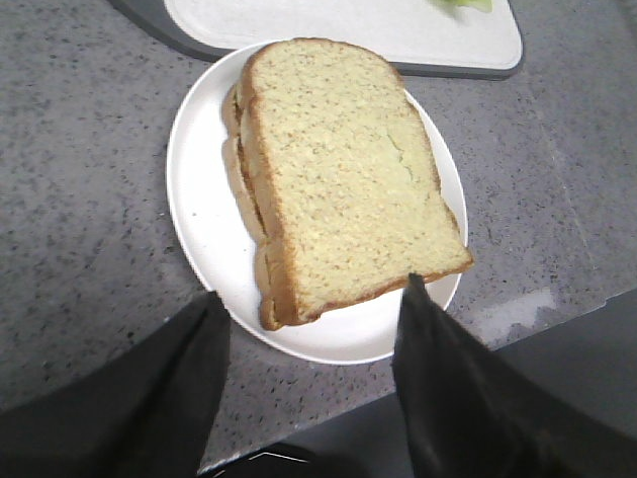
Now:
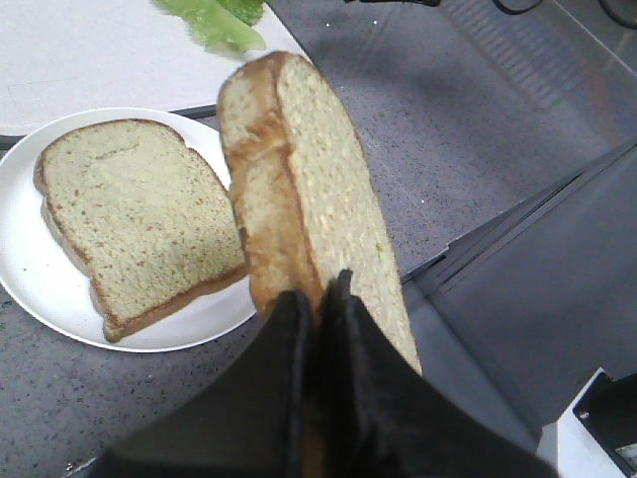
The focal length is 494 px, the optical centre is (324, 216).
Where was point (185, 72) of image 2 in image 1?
[389, 10]
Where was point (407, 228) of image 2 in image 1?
[571, 269]
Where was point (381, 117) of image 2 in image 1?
[572, 125]
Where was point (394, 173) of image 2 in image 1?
[572, 199]
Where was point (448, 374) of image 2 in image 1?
hidden
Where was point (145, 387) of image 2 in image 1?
[285, 388]
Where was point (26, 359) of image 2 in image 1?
hidden
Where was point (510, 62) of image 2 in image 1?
out of view
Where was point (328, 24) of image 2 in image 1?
out of view
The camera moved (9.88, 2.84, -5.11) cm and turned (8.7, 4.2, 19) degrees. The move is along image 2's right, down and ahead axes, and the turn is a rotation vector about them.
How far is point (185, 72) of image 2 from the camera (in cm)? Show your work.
Match in image 1: (389, 10)
Lens distortion: small
With the camera's turn undone = (389, 10) rotated by (-8.7, -4.2, -19) degrees = (296, 89)
Parallax in x = 296 - 185 = 111 px
Pixels from centre = 296 - 324 = -28 px
Depth = (focal length * move right - pixels from centre * move ahead) / parallax = (494 * 9.88 - (-28) * (-5.11)) / 111 = (4880.72 - 143.08) / 111 = 4737.64 / 111 = 42.7 cm
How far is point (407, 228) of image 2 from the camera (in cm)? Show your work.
Match in image 1: (571, 269)
Lens distortion: small
With the camera's turn undone = (571, 269) rotated by (-8.7, -4.2, -19) degrees = (547, 265)
Parallax in x = 547 - 407 = 140 px
Pixels from centre = 547 - 324 = 223 px
Depth = (focal length * move right - pixels from centre * move ahead) / parallax = (494 * 9.88 - 223 * (-5.11)) / 140 = (4880.72 - (-1139.53)) / 140 = 6020.25 / 140 = 43.0 cm
